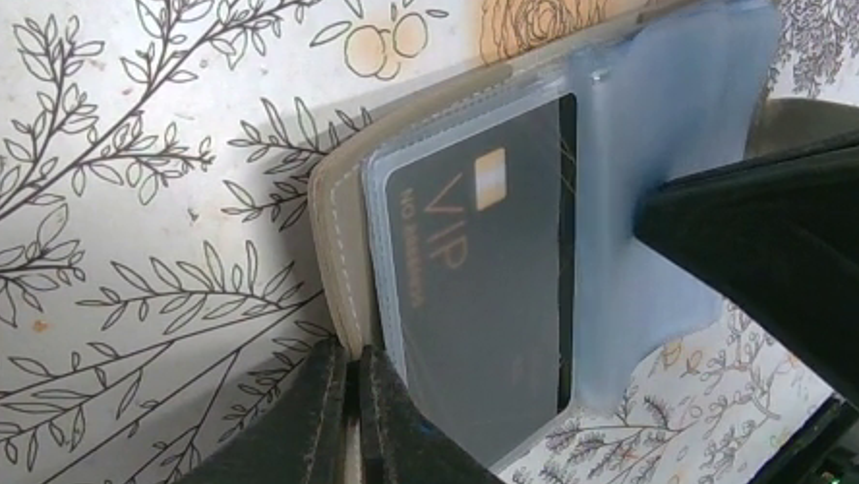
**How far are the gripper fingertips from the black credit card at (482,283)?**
Close to 34 mm.

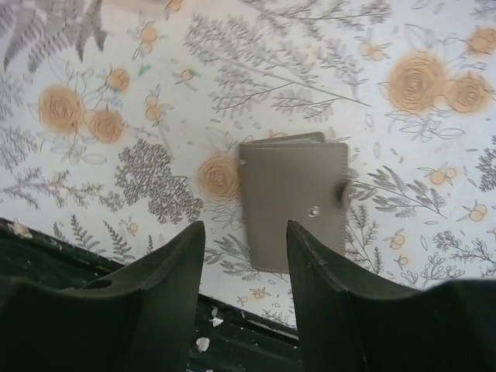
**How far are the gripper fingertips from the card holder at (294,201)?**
Close to 95 mm.

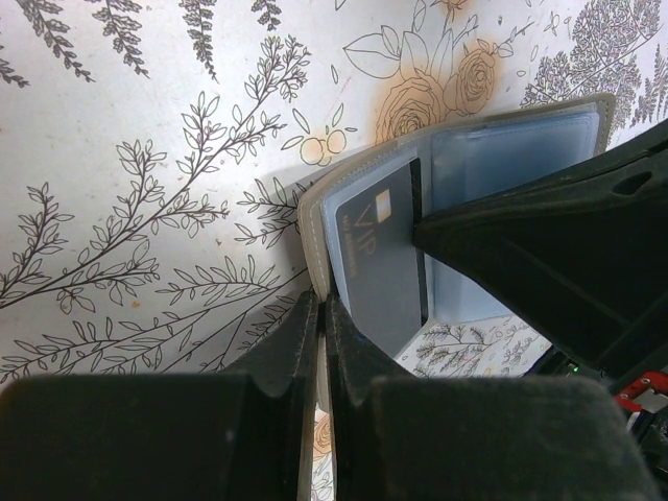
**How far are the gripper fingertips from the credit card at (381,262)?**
Close to 30 mm.

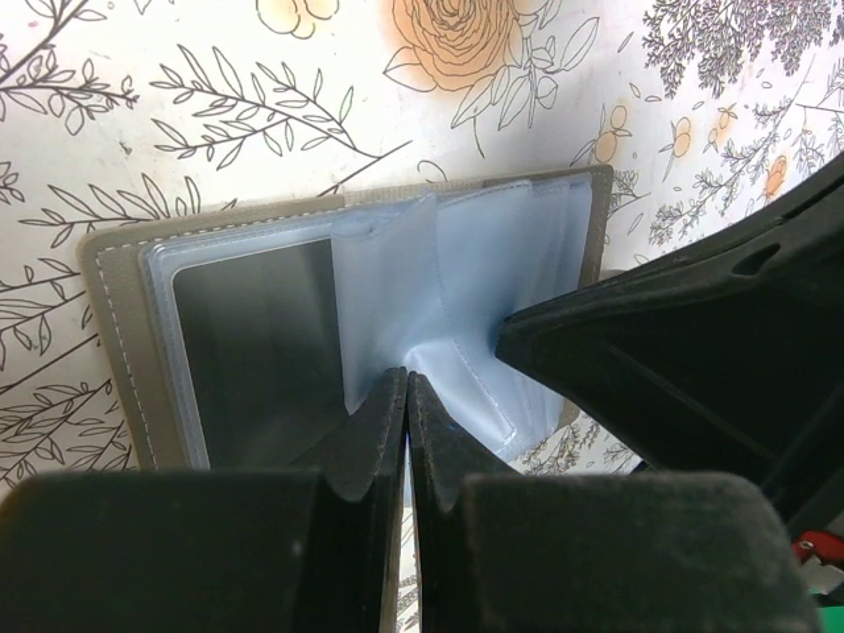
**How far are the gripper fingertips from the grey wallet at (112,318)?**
Close to 76 mm.

